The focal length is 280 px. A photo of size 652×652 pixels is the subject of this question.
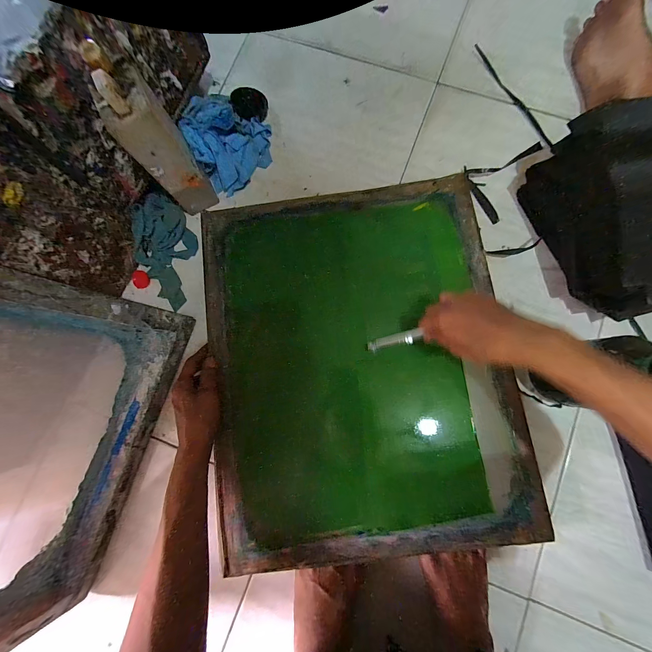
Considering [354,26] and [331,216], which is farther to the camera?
[354,26]

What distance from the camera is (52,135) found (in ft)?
1.150

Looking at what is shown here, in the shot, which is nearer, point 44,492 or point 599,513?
point 599,513

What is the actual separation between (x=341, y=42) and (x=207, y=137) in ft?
1.145

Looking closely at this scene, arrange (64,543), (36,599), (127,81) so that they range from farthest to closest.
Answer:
(64,543)
(36,599)
(127,81)

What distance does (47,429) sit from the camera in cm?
46.7

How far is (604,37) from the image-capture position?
49.5cm

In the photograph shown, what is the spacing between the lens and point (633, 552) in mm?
419

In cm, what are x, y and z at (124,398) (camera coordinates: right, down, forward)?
(-31.4, 11.3, 43.8)

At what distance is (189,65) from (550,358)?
68.4 cm

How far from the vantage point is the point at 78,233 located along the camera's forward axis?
0.393 m

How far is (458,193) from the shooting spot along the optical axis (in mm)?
467

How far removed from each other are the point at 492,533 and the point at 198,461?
0.401 m

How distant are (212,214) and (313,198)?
0.173 metres

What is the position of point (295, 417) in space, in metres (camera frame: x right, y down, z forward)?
(-0.049, 0.147, 0.453)

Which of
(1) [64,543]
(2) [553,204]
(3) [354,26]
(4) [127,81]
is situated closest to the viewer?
(4) [127,81]

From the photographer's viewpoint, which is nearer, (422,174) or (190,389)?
(190,389)

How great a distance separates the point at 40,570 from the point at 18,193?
0.491 meters

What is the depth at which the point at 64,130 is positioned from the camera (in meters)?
0.361

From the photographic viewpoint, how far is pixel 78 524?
42.5 cm

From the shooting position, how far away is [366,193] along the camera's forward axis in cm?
47.5

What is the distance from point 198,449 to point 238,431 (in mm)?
67

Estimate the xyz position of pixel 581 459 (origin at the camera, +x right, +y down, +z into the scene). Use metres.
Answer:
(0.402, 0.210, 0.443)
